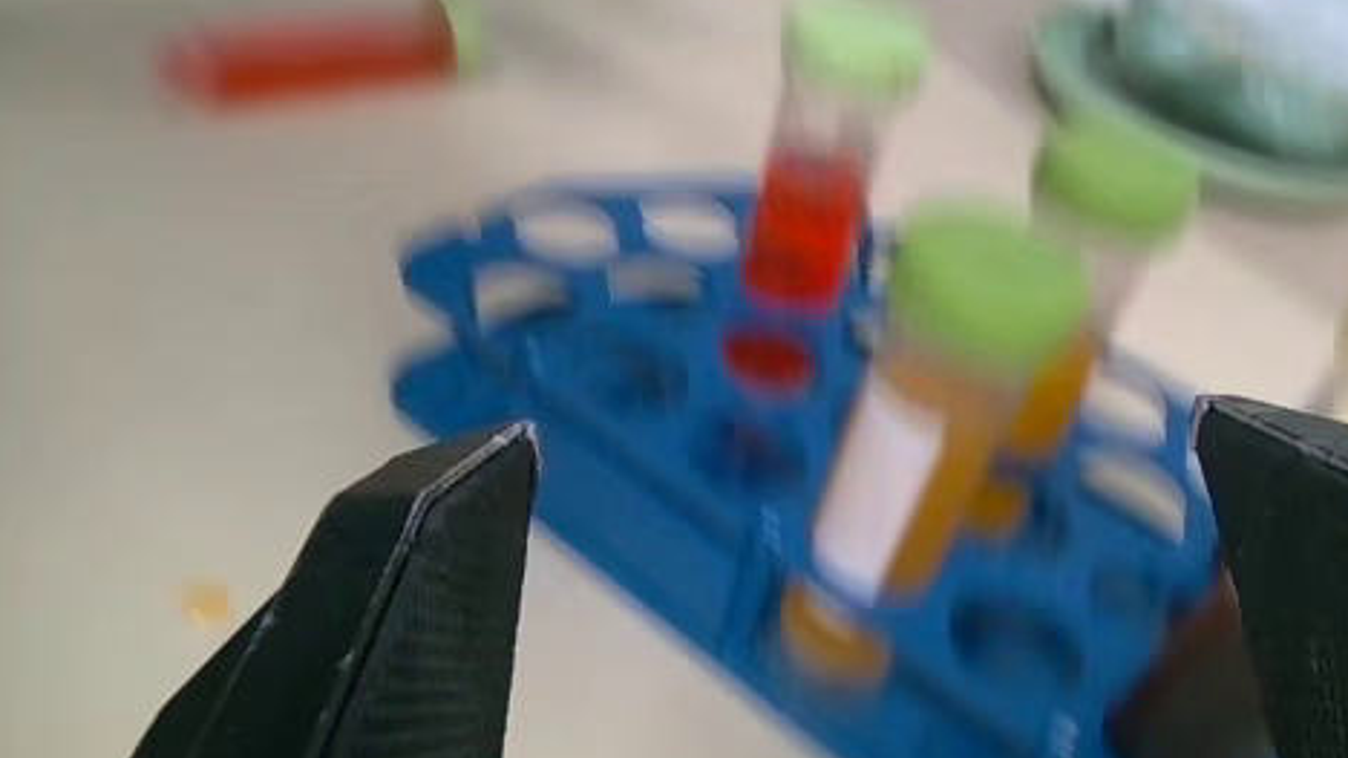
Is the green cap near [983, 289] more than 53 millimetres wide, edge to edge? No
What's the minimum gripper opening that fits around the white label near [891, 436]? 17 millimetres
